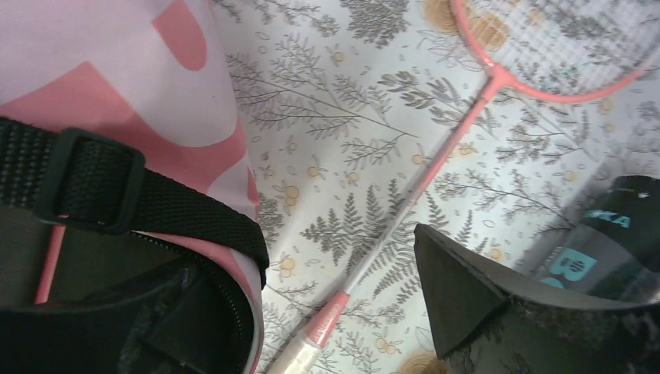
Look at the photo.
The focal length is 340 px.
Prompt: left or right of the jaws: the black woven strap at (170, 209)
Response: left

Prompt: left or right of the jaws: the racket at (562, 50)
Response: right

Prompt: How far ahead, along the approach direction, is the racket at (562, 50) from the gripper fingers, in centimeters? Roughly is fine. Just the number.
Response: 19

